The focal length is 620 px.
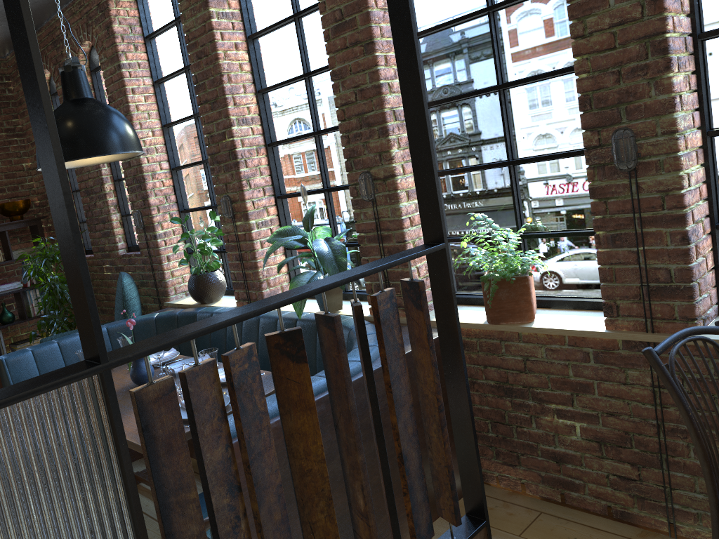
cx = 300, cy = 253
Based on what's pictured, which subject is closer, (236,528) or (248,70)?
(236,528)

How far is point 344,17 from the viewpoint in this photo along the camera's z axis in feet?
9.82

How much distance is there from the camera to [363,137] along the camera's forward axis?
3.07 m

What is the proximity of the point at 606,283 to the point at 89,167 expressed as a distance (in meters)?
4.38

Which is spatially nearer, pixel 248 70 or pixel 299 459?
pixel 299 459

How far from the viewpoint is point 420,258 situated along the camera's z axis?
309cm

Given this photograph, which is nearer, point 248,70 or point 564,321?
point 564,321

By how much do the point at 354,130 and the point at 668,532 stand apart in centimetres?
217

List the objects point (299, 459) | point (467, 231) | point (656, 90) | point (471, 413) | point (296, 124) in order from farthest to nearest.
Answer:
point (296, 124), point (467, 231), point (656, 90), point (471, 413), point (299, 459)

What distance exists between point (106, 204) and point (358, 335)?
4656 mm

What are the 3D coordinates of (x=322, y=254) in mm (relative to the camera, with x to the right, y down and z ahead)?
(113, 4, 3203)

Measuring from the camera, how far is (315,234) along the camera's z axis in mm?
3708

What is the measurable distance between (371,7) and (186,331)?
8.04 ft

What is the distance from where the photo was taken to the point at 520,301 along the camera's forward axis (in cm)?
264

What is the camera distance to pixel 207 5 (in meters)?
3.75

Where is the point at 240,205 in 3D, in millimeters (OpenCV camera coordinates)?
(-383, -306, 3926)

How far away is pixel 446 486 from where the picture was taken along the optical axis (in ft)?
4.01

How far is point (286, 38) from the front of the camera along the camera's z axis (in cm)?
372

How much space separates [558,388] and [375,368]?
2.57 feet

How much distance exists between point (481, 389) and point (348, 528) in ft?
3.02

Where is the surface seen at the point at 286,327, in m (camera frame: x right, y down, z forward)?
(-0.08, 0.43, 3.56)

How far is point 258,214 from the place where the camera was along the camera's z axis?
395 centimetres

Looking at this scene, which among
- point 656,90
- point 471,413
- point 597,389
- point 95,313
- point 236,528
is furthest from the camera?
point 597,389
